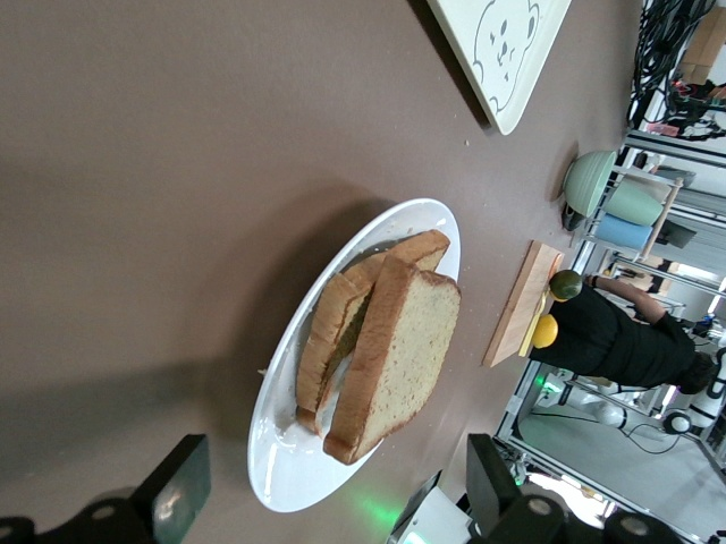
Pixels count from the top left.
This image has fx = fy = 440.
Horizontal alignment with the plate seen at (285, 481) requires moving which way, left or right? Left
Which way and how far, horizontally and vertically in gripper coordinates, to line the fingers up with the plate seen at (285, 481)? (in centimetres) Left by 4.2 cm / down by 7.8 cm
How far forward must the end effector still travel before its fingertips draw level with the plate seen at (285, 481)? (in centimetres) Approx. 10.8 cm
